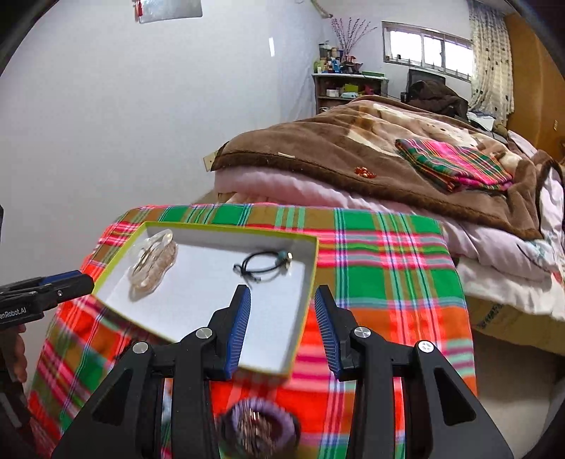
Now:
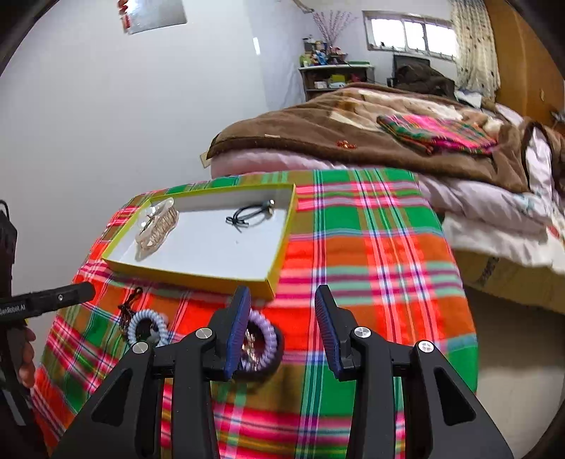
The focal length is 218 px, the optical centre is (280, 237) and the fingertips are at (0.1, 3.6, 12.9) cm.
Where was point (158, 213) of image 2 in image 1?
[154, 248]
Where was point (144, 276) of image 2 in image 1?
[139, 325]
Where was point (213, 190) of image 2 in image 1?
[218, 227]
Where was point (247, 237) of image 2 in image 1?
[258, 294]
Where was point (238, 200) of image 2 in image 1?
[249, 243]
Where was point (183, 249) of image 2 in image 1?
[183, 296]
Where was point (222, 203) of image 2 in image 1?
[229, 243]
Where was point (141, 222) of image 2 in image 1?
[135, 255]
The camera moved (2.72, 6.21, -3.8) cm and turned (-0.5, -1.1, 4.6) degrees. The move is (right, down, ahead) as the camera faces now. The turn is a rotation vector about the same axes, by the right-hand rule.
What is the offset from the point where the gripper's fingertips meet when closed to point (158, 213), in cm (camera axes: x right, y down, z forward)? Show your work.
Match in image 1: (154, 248)
Lens distortion: too large to triangulate
Estimated depth ≈ 28.7 cm
Right of the camera ≈ -18.2 cm
Down from the camera ≈ -3.5 cm
From the fingertips = (right, down, depth) - fingertips = (-18.2, -3.5, 28.7) - (0.1, 3.6, 12.9) = (-18.3, -7.1, 15.8) cm
Between the fingers? no
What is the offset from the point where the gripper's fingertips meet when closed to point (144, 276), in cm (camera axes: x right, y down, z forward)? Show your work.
Match in image 1: (139, 325)
Lens distortion: too large to triangulate
Estimated depth ≈ 23.3 cm
Right of the camera ≈ -17.2 cm
Down from the camera ≈ 5.0 cm
From the fingertips = (right, down, depth) - fingertips = (-17.2, 5.0, 23.3) - (0.1, 3.6, 12.9) = (-17.3, 1.4, 10.4) cm
Between the fingers? no
